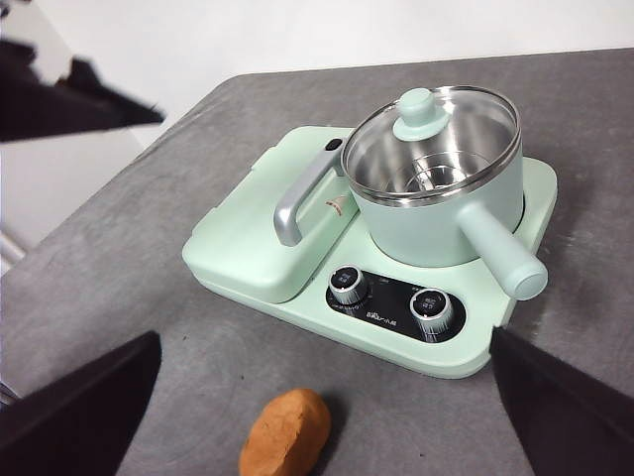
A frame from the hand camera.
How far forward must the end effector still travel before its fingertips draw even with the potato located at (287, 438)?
~17.2 centimetres
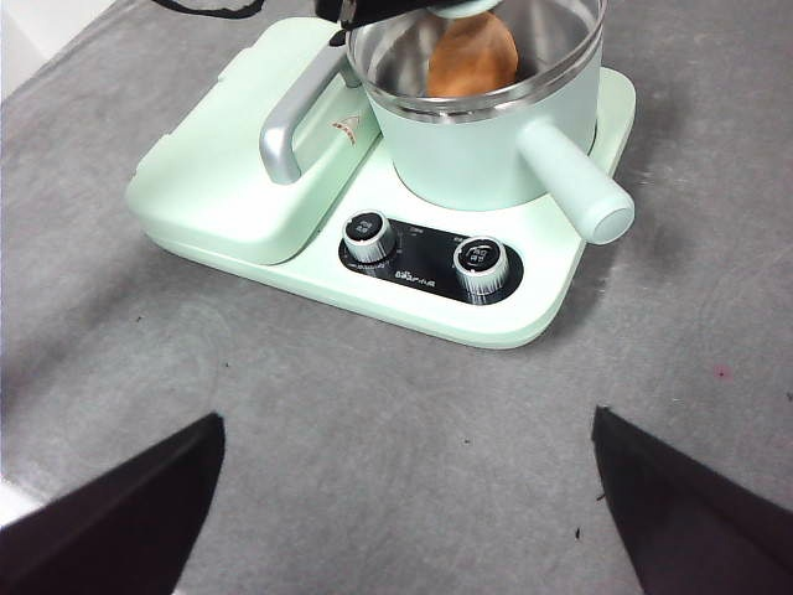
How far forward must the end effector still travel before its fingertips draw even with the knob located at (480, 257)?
~23.2 centimetres
